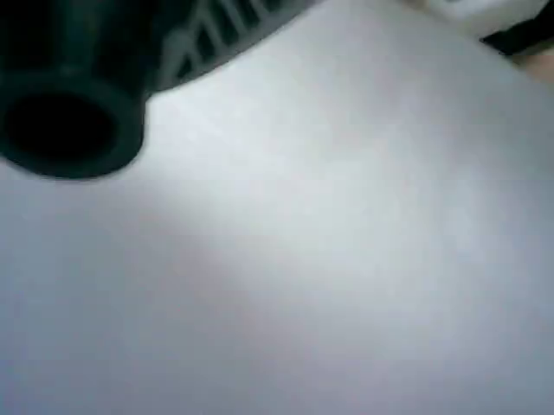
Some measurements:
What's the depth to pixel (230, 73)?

0.136 metres

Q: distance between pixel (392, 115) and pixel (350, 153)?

0.020 metres

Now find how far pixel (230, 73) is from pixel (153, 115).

0.033 metres

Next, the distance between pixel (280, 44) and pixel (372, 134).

0.046 metres

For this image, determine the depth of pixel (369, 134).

0.144 metres

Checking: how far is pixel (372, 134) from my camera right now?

0.144 metres

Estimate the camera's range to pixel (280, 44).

0.131 metres

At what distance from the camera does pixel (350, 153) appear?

0.148 metres

